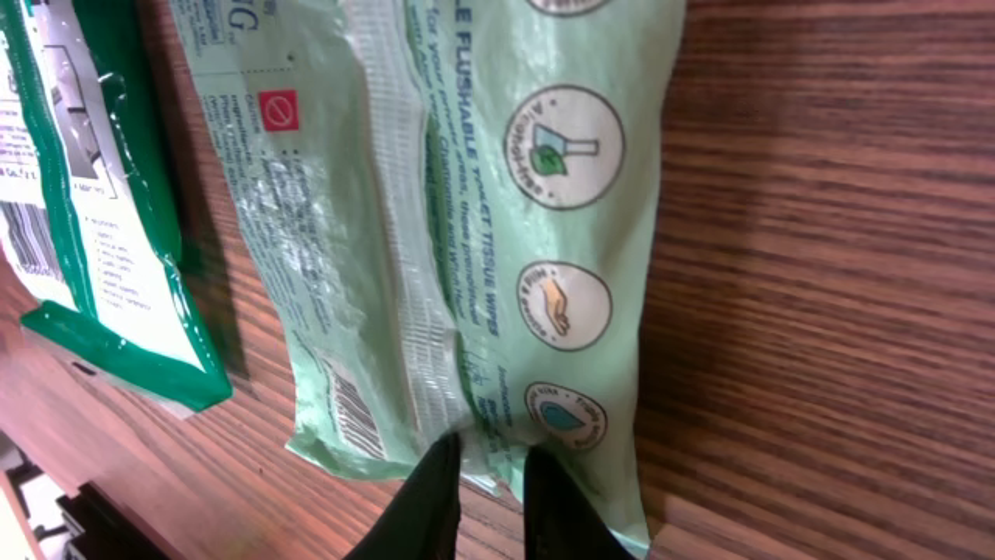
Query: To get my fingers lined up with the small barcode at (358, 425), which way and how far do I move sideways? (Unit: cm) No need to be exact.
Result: 3 to the left
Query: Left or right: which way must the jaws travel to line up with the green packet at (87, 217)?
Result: left
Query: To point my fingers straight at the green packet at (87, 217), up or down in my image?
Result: up
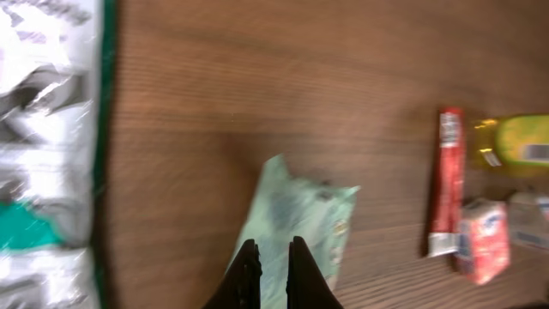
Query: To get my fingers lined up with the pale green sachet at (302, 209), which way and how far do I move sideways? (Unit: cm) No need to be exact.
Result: 2 to the right
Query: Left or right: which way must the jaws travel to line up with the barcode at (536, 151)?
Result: right
